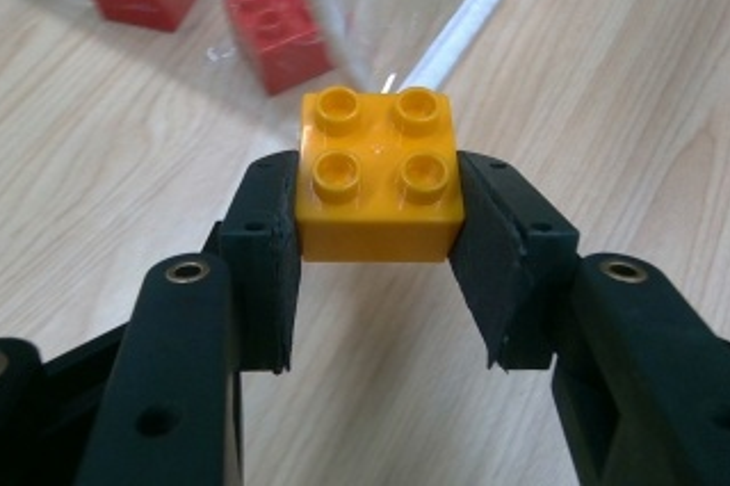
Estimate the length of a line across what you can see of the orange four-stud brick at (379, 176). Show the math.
Real size: about 3.8 cm
Opposite edges: (379, 94), (379, 261)
Size in the image = 261 - 94 = 167 px
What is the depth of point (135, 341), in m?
0.061
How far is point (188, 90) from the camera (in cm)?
17.5
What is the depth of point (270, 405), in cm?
12.4
